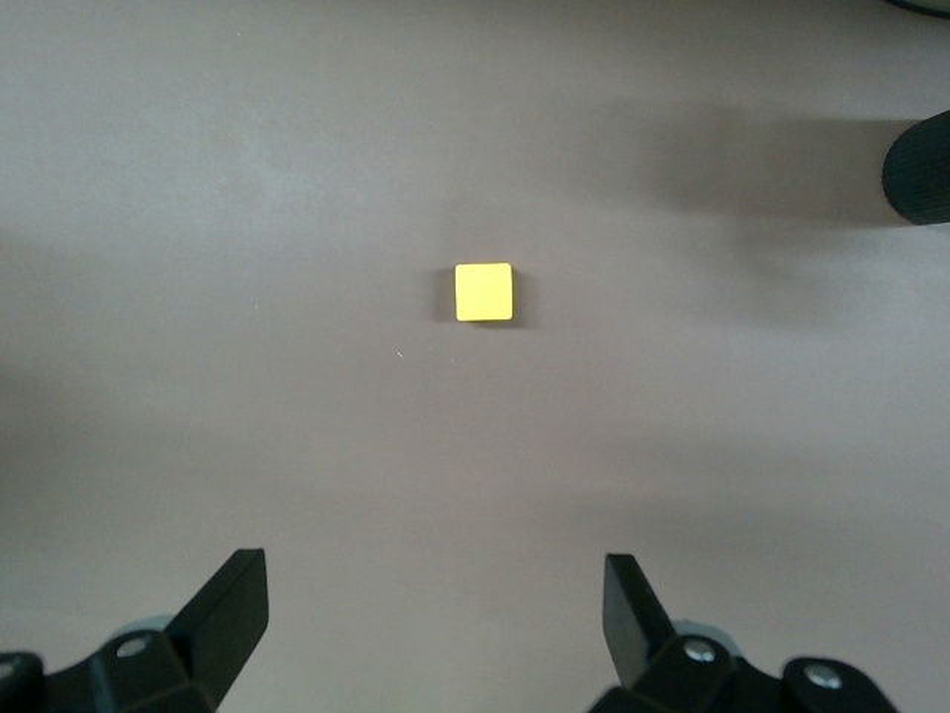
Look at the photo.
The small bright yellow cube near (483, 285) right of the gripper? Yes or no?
yes
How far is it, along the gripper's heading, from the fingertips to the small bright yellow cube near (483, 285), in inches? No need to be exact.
14
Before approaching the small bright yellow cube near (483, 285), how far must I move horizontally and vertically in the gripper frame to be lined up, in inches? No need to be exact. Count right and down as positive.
[1, -3]
